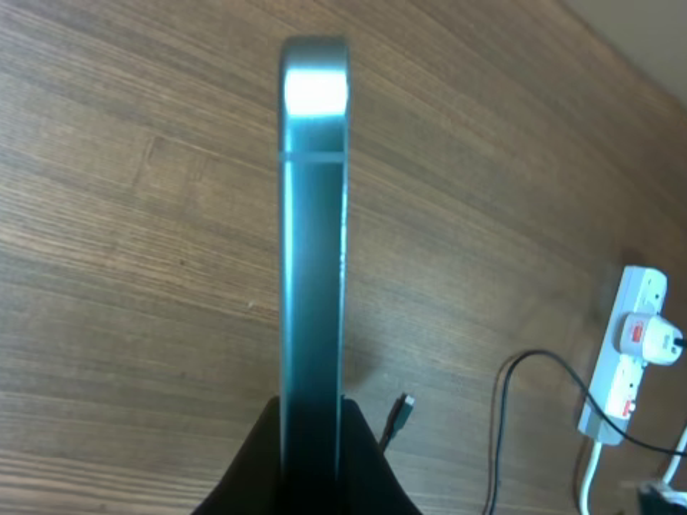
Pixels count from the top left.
How far off is the point at (206, 308) from whoever took this picture in inches? No need to be exact.
13
Find the distance between the point at (487, 229) and the point at (359, 226). Report lengths in inches. No need to be exact.
6
How far back from the lens is the point at (78, 425) in inches? No need to be exact.
12
